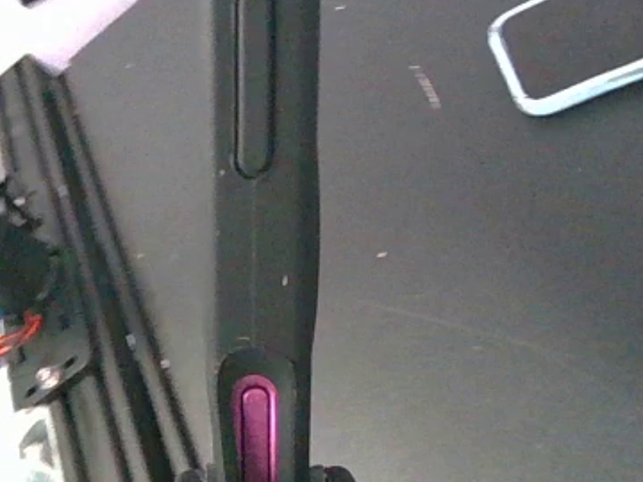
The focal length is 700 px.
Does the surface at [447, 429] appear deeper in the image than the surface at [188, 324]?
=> no
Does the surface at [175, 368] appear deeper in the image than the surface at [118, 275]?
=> no
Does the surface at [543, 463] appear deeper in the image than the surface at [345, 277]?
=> no
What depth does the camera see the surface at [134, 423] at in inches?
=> 16
